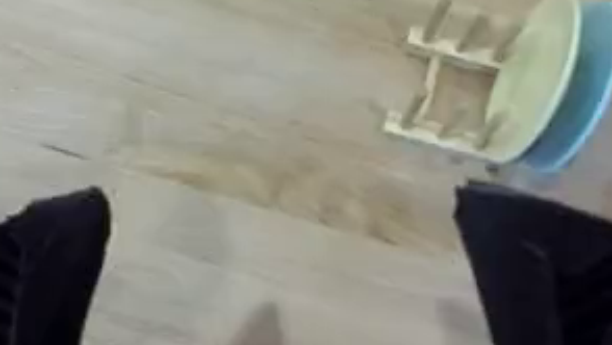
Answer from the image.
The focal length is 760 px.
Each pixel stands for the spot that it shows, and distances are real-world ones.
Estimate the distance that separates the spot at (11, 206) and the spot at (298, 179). The distance of the spot at (11, 206) from the spot at (298, 179) is about 193 mm.
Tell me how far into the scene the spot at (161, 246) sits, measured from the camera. Seen from the camera, the spot at (161, 246) lies at a depth of 500 mm.
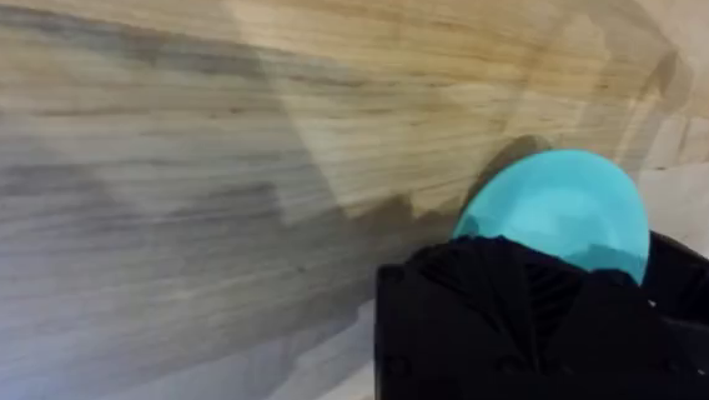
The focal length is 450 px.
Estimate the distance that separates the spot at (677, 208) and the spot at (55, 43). The distance of the spot at (677, 208) from the spot at (55, 43) is about 558 mm.
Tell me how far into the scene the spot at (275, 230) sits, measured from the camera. Seen from the camera, the spot at (275, 230) lies at a depth of 139 mm.
